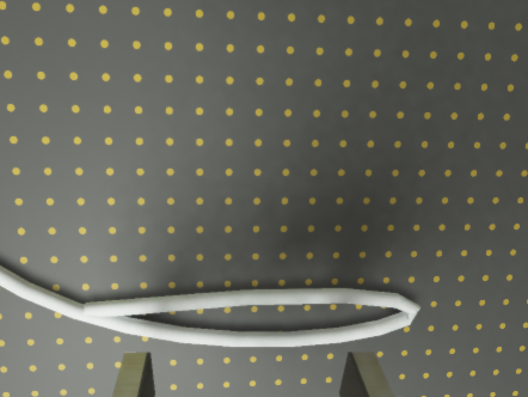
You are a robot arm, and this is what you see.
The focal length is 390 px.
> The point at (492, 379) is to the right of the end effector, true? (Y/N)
Y
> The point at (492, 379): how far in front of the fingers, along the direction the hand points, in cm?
3.2 cm
